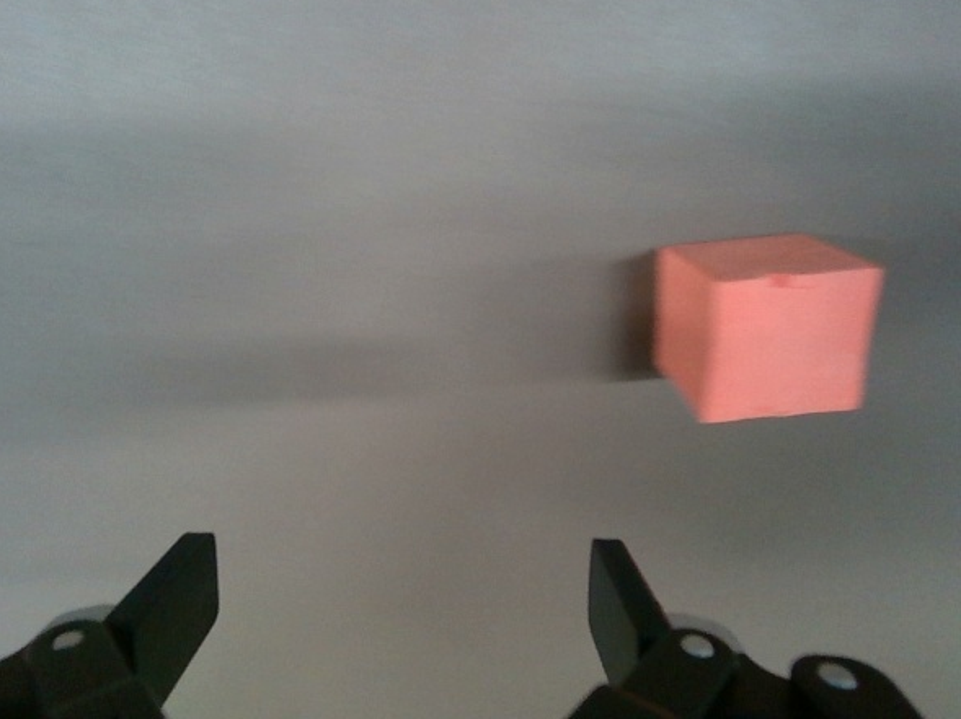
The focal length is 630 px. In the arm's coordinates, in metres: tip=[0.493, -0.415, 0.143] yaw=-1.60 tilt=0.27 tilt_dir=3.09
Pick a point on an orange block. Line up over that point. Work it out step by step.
Orange block: at (762, 318)
Spot straight below the gripper: (423, 356)
Error right in the picture: about 0.129 m
Error up in the picture: about 0.038 m
Picture right, in the arm's axes = (cos(yaw), sin(yaw)) = (cos(-1.60), sin(-1.60)) = (-0.029, -1.000)
Picture up, in the arm's axes = (-sin(yaw), cos(yaw)) = (1.000, -0.029)
Move = error right * picture right + error up * picture up = 0.129 * (-0.029, -1.000) + 0.038 * (1.000, -0.029) = (0.034, -0.130) m
New position = tip + move = (0.493, -0.415) + (0.034, -0.130) = (0.527, -0.545) m
Distance to move = sqrt(0.034^2 + (-0.130)^2) = 0.134 m
Lined up to begin with (within 0.02 m)? 0.134 >= 0.02, so no
